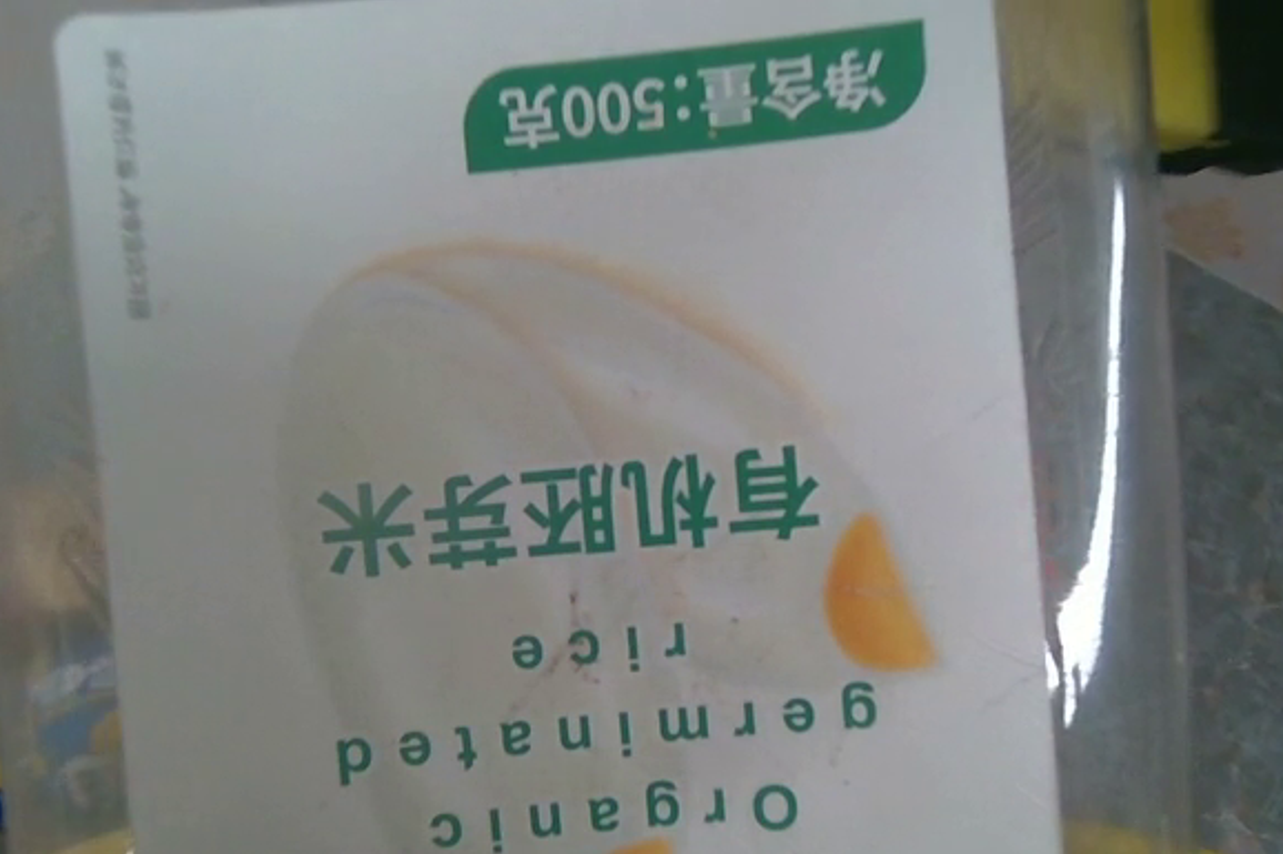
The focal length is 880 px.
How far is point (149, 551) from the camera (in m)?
0.054
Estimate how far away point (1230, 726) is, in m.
0.359
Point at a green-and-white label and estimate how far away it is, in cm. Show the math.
Position in the image: (553, 351)
Endpoints: (112, 577), (1030, 502)
Size in the image = √((1030 - 112)² + (577 - 502)²) = 921 px
True size ≈ 5.7 cm
Depth = focal length × true size / size in the image = 880 × 5.7 / 921 = 5.4 cm
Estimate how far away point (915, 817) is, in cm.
5.2
